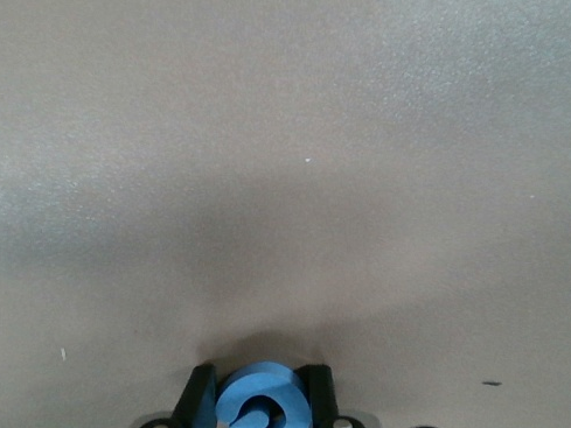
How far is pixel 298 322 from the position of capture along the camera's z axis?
0.496ft

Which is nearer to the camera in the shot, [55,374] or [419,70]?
[419,70]

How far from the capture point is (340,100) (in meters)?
0.139

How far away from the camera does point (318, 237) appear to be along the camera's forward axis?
14.6cm

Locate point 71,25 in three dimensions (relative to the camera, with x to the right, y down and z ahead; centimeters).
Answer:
(-6.5, -5.8, 13.9)

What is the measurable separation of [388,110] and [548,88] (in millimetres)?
48

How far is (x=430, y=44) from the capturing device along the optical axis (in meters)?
0.134

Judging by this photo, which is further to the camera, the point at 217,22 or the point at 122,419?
the point at 122,419

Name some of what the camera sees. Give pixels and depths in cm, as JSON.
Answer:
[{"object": "blue curled letter", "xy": [263, 412], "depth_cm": 15.1}]

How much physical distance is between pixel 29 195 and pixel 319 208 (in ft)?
0.312

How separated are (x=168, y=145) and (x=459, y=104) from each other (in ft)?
0.297

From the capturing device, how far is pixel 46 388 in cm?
16.0

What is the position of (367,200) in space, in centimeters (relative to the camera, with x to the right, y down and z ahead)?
(2.6, -0.4, 14.3)

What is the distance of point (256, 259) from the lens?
14.8cm

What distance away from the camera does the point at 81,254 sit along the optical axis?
0.496 ft

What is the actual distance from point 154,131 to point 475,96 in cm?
9.9

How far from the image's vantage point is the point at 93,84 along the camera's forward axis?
0.142 meters
